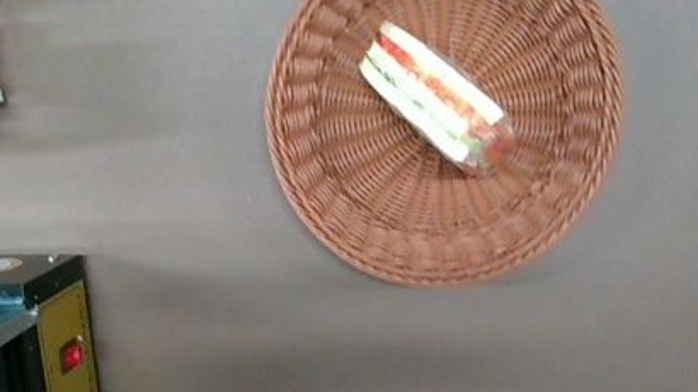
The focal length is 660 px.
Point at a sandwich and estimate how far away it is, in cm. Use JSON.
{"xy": [434, 94], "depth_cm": 50.2}
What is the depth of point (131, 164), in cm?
63.0
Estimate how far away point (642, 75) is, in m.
0.582
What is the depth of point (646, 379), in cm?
66.2
